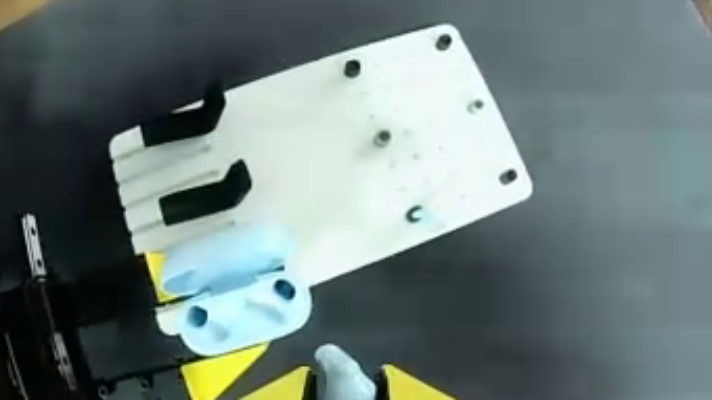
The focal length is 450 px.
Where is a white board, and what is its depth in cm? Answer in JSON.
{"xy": [336, 185], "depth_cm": 31.7}
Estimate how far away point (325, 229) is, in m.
0.311
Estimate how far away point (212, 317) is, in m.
0.151
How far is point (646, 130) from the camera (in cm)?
36.0
